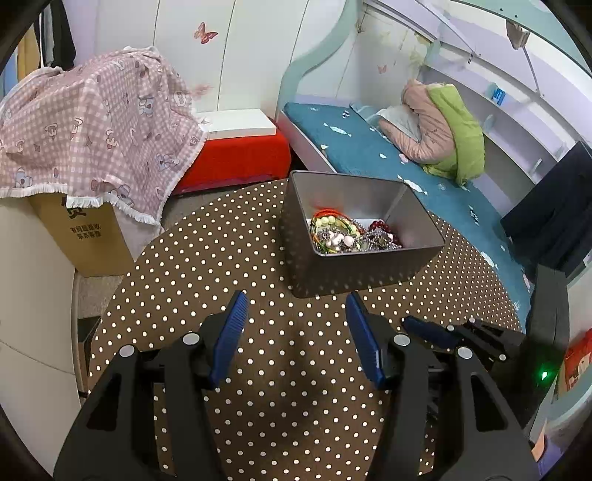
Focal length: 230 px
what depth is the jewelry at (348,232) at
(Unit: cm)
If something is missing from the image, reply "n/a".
24.9 cm

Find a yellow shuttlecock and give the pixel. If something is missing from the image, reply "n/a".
n/a

